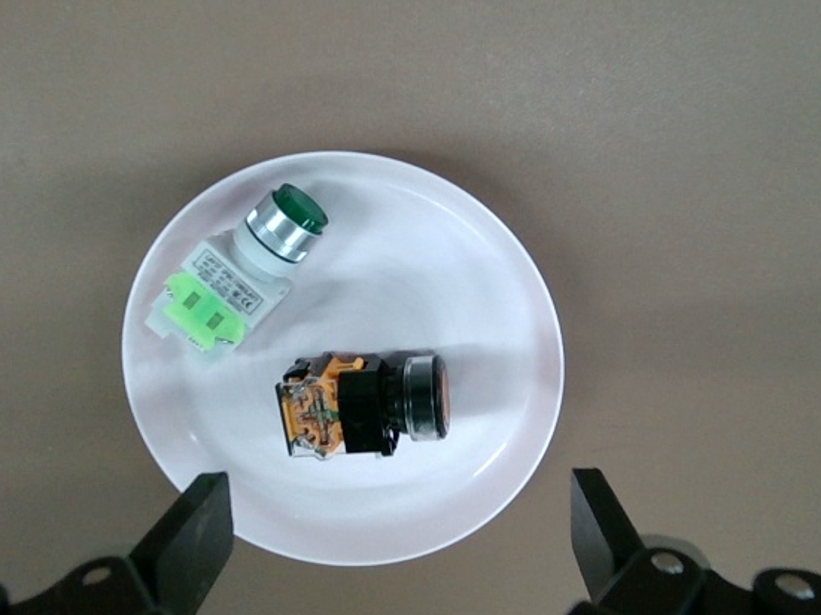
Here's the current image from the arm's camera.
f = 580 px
> Determine the lateral and vertical displacement of the end effector required to align it with the silvery collar at pixel (282,228) in the tool frame.
A: left by 2 inches, down by 3 inches
B: left by 2 inches, up by 3 inches
C: right by 2 inches, down by 3 inches
D: right by 2 inches, up by 3 inches
B
> Is the small black cylindrical orange switch at pixel (358,410) on the gripper's right or left side?
A: left
B: right
A
> How far is it, along the gripper's heading, from the fingertips to the small black cylindrical orange switch at pixel (358,410)?
A: 5 inches
B: 8 inches
C: 3 inches
D: 15 inches
C
